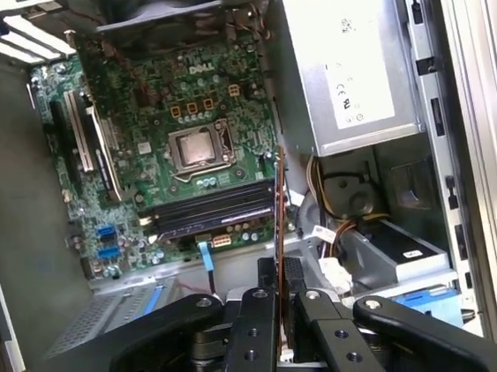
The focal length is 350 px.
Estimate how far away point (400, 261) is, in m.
0.26
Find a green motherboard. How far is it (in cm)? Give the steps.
Pixel: (182, 116)
Edges: (55, 167), (272, 113)
Apparent size = √((272 − 55)² + (167 − 113)²) = 224 px
Actual size ≈ 24.5 cm
Depth = focal length × actual size ÷ apparent size = 350 × 24.5 ÷ 224 = 38.3 cm
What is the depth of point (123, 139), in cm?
35.2
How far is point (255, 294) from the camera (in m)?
0.12
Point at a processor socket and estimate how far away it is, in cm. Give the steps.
Pixel: (201, 147)
Edges: (172, 158), (232, 142)
Apparent size = √((232 − 172)² + (158 − 142)²) = 62 px
Actual size ≈ 6.7 cm
Depth = focal length × actual size ÷ apparent size = 350 × 6.7 ÷ 62 = 37.8 cm
